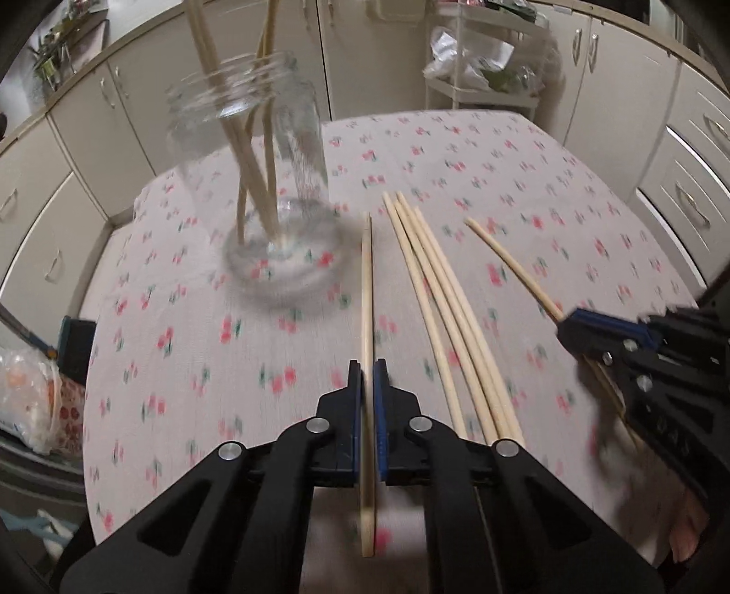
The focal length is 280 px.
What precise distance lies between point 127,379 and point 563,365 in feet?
0.84

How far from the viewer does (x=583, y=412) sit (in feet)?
0.34

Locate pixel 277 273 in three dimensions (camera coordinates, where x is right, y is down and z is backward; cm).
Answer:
(-5.3, -1.4, -16.5)

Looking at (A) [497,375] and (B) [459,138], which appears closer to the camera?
(A) [497,375]

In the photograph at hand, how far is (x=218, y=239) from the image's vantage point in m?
0.18

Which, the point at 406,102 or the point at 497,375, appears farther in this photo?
the point at 406,102

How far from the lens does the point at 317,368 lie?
132 mm

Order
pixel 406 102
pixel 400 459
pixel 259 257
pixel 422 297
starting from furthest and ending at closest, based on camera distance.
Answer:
pixel 406 102, pixel 259 257, pixel 422 297, pixel 400 459

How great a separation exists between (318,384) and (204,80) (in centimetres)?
14.8

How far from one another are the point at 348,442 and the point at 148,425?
0.12 meters

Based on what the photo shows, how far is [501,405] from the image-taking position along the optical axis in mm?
114

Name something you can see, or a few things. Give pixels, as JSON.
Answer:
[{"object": "clear glass jar", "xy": [255, 173]}]

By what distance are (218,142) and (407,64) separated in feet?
3.18

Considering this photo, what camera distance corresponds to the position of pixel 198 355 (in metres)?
0.14

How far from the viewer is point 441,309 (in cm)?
14.5

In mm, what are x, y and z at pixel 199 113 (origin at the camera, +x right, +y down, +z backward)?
(-70, -78, -86)

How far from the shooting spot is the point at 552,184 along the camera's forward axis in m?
0.21

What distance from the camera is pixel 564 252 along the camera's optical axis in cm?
16.4
